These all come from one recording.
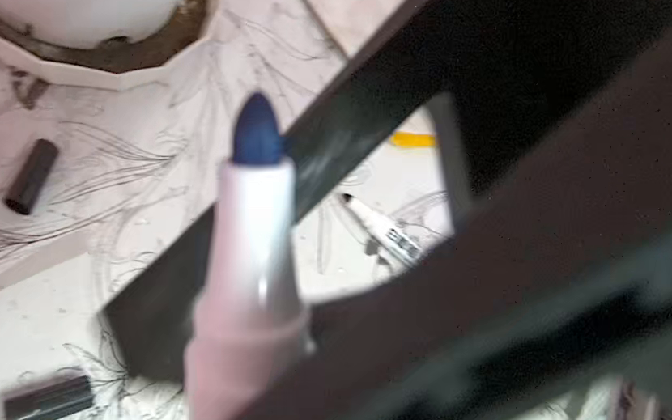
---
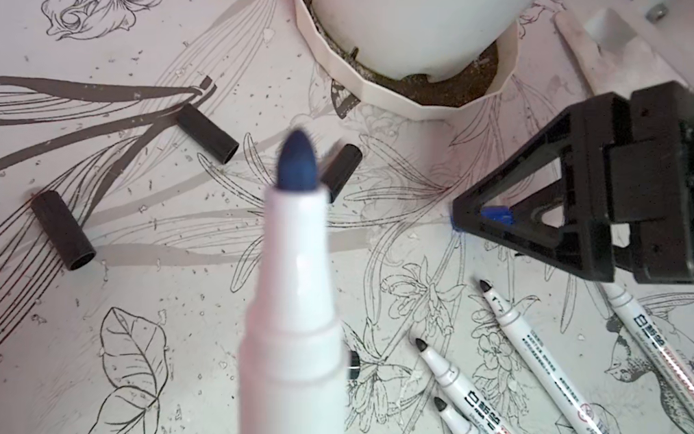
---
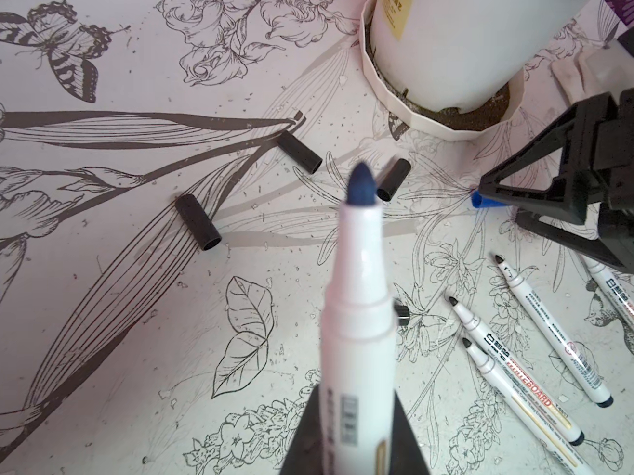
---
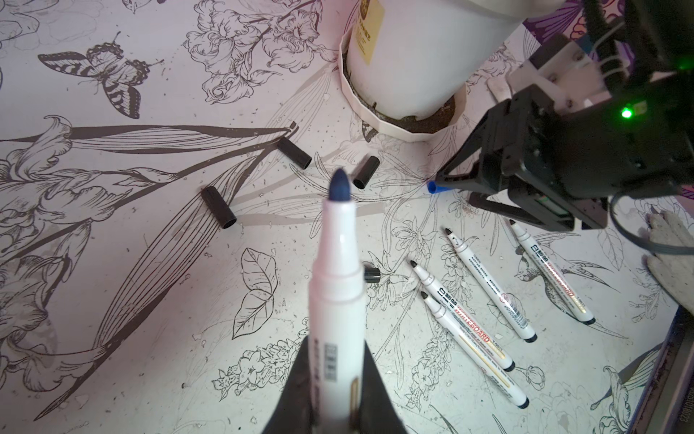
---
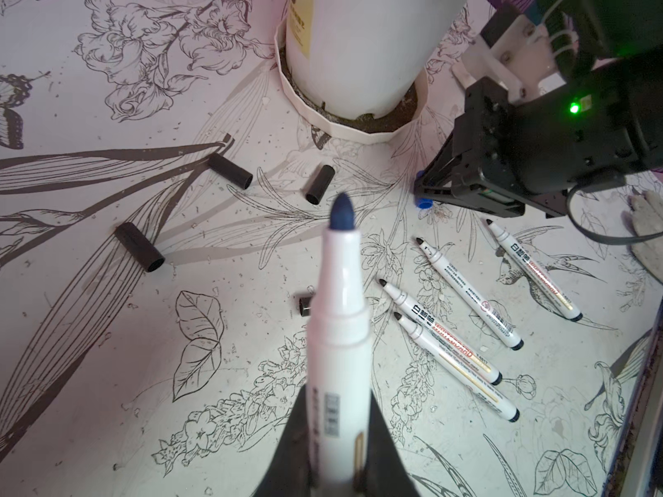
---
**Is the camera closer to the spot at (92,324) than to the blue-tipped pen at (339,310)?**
No.

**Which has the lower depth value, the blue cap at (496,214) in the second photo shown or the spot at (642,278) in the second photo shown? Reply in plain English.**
Should be the spot at (642,278) in the second photo shown.

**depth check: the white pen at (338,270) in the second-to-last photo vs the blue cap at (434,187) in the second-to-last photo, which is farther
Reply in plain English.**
Looks like the blue cap.

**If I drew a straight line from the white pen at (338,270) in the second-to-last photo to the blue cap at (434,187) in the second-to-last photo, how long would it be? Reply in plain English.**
roughly 246 millimeters

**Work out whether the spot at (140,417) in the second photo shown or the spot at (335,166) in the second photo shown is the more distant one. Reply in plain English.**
The spot at (335,166) in the second photo shown is deeper.

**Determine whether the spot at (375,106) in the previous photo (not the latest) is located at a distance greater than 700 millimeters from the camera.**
No.

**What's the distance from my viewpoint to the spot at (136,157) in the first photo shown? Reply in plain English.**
Somewhere near 280 millimeters.

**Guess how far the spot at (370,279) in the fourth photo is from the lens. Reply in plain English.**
Around 214 millimeters.

